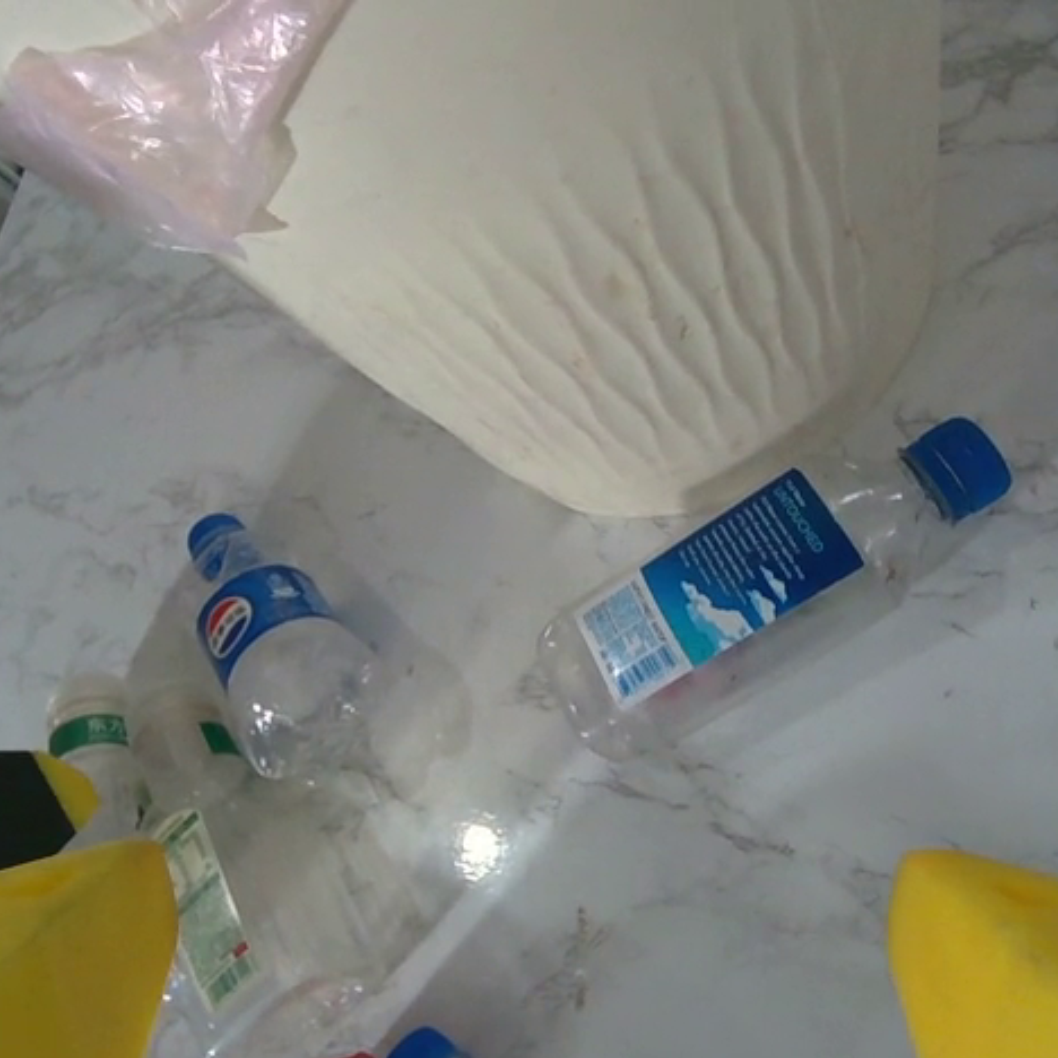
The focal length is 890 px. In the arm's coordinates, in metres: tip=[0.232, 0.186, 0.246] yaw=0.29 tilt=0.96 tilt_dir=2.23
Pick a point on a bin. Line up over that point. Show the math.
Bin: pixel (663, 249)
Going straight down, the gripper lands at: (864, 943)
Offset right in the image ≈ -0.002 m
Offset up in the image ≈ 0.150 m
Image right, in the arm's axes = (cos(yaw), sin(yaw)) = (cos(0.29), sin(0.29)) = (0.958, 0.286)
Image up, in the arm's axes = (-sin(yaw), cos(yaw)) = (-0.286, 0.958)
Move = offset right × image right + offset up × image up = -0.002 × (0.958, 0.286) + 0.150 × (-0.286, 0.958) = (-0.045, 0.143) m
New position = tip + move = (0.232, 0.186) + (-0.045, 0.143) = (0.187, 0.329) m
Distance to move = √((-0.045)² + 0.143²) = 0.150 m
Lined up already (within 0.02 m)? 0.150 ≥ 0.02, so no
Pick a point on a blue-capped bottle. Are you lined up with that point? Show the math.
Blue-capped bottle: pixel (753, 600)
Going straight down, the gripper lands at: (864, 943)
Offset right in the image ≈ -0.012 m
Offset up in the image ≈ 0.097 m
Image right, in the arm's axes = (cos(yaw), sin(yaw)) = (cos(0.29), sin(0.29)) = (0.958, 0.286)
Image up, in the arm's axes = (-sin(yaw), cos(yaw)) = (-0.286, 0.958)
Move = offset right × image right + offset up × image up = -0.012 × (0.958, 0.286) + 0.097 × (-0.286, 0.958) = (-0.039, 0.089) m
New position = tip + move = (0.232, 0.186) + (-0.039, 0.089) = (0.193, 0.275) m
Distance to move = √((-0.039)² + 0.089²) = 0.097 m
Lined up (within 0.02 m)? 0.097 ≥ 0.02, so no
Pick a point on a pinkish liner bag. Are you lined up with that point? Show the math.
Pinkish liner bag: pixel (166, 114)
Going straight down, the gripper lands at: (864, 943)
Offset right in the image ≈ -0.065 m
Offset up in the image ≈ 0.131 m
Image right, in the arm's axes = (cos(yaw), sin(yaw)) = (cos(0.29), sin(0.29)) = (0.958, 0.286)
Image up, in the arm's axes = (-sin(yaw), cos(yaw)) = (-0.286, 0.958)
Move = offset right × image right + offset up × image up = -0.065 × (0.958, 0.286) + 0.131 × (-0.286, 0.958) = (-0.100, 0.107) m
New position = tip + move = (0.232, 0.186) + (-0.100, 0.107) = (0.132, 0.293) m
Distance to move = √((-0.100)² + 0.107²) = 0.146 m
Lined up (within 0.02 m)? 0.146 ≥ 0.02, so no
